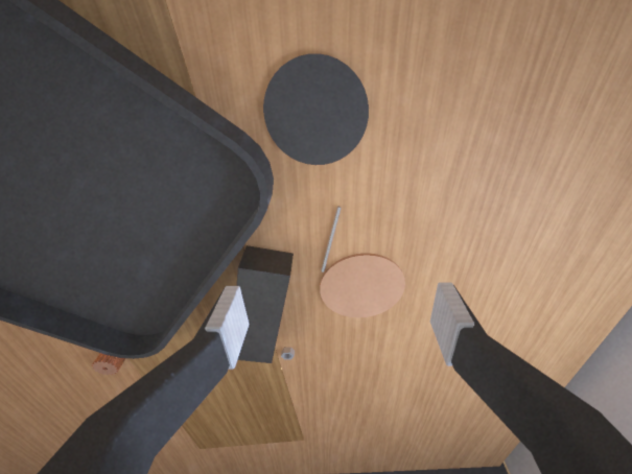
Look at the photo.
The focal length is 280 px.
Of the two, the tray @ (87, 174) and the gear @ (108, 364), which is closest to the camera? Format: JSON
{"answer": "tray"}
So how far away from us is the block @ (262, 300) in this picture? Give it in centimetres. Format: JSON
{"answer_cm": 29.3}
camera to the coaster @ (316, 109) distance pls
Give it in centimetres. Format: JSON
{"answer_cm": 21.9}
